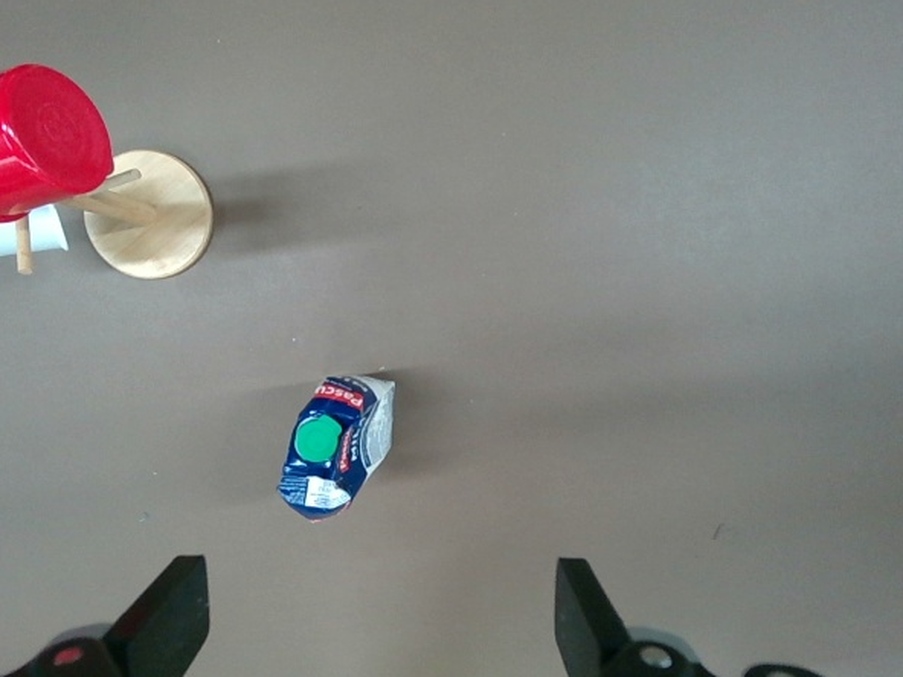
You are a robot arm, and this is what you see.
In the wrist camera frame, the gripper points at the red cup by going up.
In the left-right direction, the red cup is displaced from the claw by 19.0 centimetres to the left.
To bring the tool in line with the green lid, nudge it left.
The approach-axis offset between the TCP and the red cup is 14.1 centimetres.
The green lid sits 43.1 centimetres from the camera.
